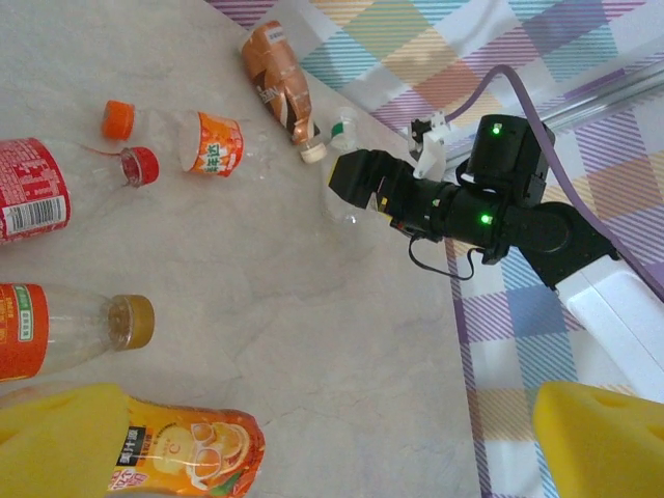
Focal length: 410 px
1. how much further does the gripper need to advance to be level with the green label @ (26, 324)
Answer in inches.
Close to 5 in.
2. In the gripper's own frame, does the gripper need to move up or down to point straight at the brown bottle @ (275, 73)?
You'd move up.
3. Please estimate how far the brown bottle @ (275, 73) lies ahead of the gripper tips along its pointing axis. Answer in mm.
436 mm or so.
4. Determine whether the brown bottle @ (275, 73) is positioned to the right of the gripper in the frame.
No
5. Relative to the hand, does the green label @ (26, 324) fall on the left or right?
Going by the photo, left.
